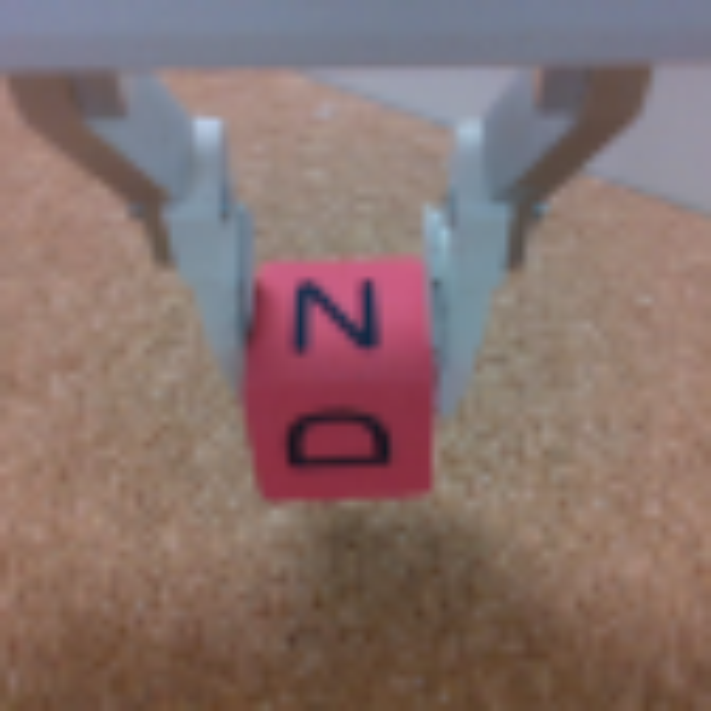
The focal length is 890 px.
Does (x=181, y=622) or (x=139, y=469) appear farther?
(x=139, y=469)

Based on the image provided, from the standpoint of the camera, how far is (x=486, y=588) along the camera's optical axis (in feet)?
0.718

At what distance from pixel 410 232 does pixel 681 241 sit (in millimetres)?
101

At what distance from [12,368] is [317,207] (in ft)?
0.415

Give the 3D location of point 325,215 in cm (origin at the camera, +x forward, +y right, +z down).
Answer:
(32.7, -1.4, -5.2)

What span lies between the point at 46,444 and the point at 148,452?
2.7 cm

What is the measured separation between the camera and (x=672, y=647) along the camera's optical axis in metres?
0.212

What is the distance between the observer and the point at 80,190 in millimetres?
323

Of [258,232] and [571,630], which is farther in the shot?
[258,232]

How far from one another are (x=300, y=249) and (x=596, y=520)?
0.139 meters

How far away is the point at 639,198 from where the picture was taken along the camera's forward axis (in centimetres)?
35.1

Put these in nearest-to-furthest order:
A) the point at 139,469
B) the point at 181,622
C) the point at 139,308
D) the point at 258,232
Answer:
1. the point at 181,622
2. the point at 139,469
3. the point at 139,308
4. the point at 258,232

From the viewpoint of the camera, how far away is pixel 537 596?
219mm

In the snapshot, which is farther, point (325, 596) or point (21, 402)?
point (21, 402)

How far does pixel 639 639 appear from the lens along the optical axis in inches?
8.38

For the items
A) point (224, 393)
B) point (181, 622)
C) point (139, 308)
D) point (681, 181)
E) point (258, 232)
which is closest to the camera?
point (181, 622)

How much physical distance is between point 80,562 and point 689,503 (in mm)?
159

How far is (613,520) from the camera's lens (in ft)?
0.777

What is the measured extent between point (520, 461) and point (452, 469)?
20 mm

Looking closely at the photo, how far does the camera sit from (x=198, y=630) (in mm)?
204

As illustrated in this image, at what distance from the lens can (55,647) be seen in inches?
7.78

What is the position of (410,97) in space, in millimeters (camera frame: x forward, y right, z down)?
(383, 20, -112)

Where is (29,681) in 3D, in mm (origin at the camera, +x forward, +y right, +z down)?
(192, -71, 69)
